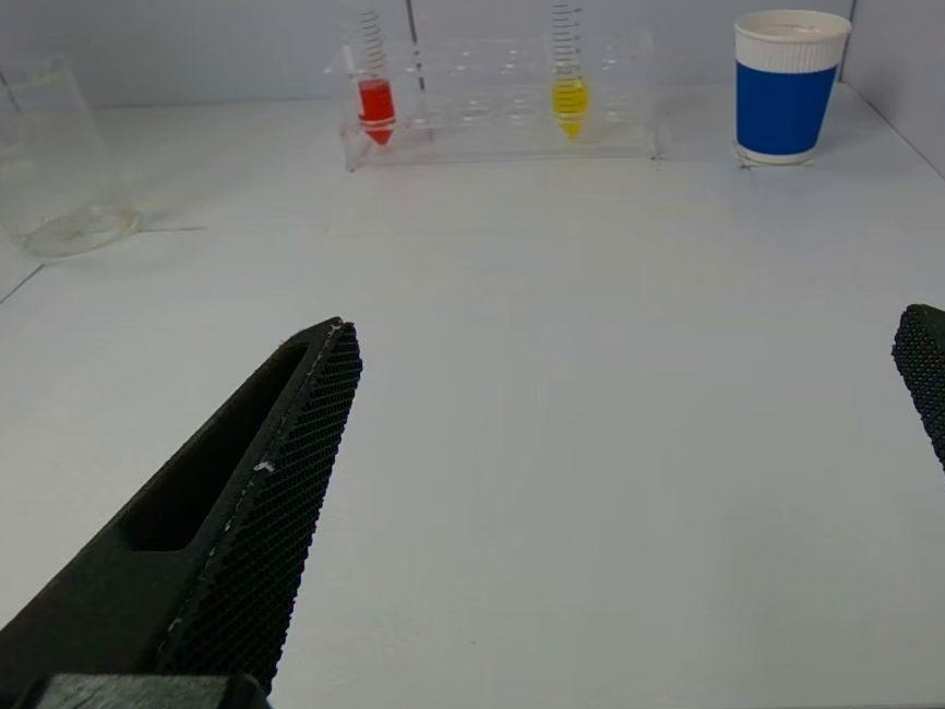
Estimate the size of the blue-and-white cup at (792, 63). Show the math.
Physical size: about 11.1 cm
Edge pixels: (792, 10), (792, 163)
Size in pixels = 163 - 10 = 153 px
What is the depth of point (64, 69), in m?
0.417
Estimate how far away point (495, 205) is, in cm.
48.4
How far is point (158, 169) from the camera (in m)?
0.561
